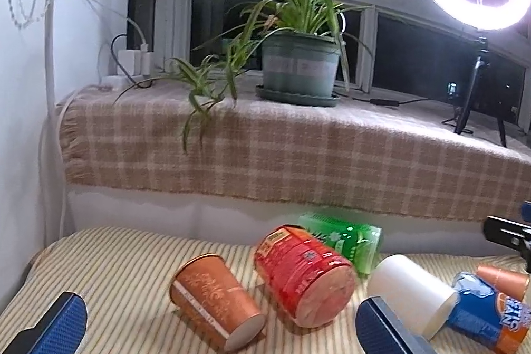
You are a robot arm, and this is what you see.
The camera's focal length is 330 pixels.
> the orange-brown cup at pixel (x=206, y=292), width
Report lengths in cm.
About 5.8 cm.
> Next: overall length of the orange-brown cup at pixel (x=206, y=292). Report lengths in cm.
It comes to about 10.1 cm.
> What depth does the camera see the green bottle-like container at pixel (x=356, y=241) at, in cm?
Roughly 40.3 cm from the viewpoint.
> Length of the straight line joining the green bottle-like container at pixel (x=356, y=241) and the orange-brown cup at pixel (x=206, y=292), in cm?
22.1 cm
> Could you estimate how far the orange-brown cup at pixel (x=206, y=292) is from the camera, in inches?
Roughly 11.9 in from the viewpoint.
